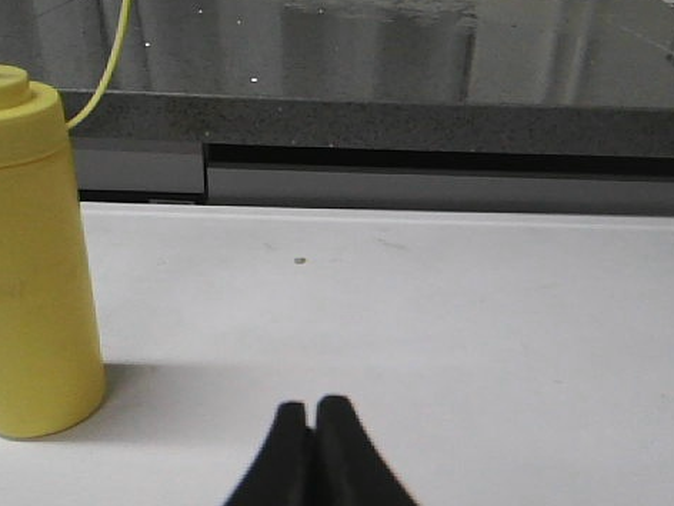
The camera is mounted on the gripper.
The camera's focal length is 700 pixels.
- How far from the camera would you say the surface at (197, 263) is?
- 51.2 centimeters
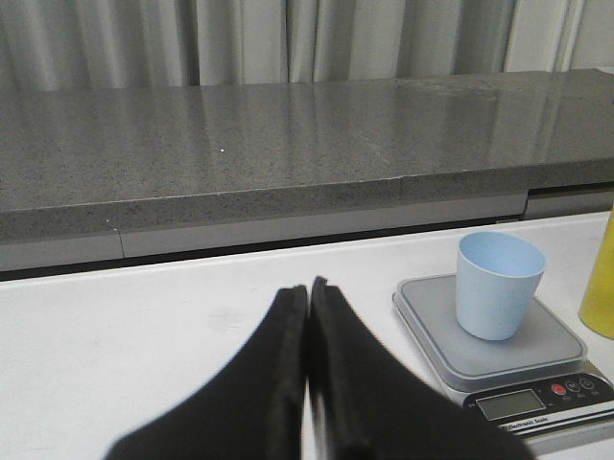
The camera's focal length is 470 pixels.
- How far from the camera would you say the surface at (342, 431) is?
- 6.6 centimeters
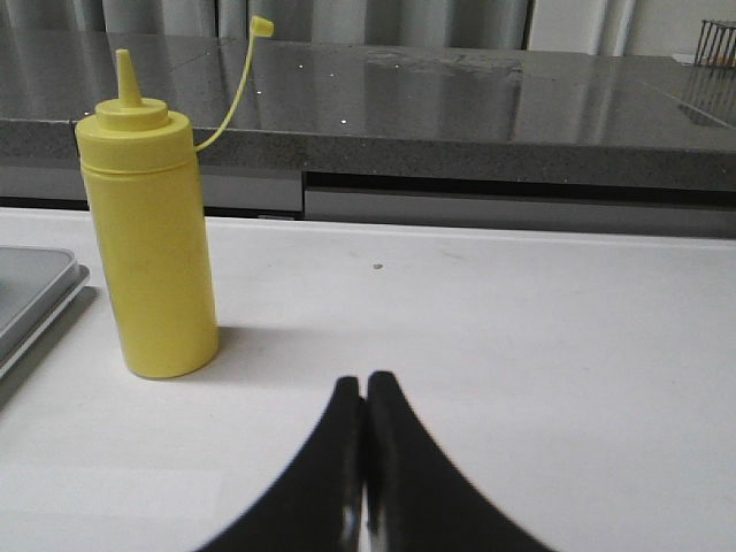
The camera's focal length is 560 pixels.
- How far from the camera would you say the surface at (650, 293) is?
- 49.3 centimeters
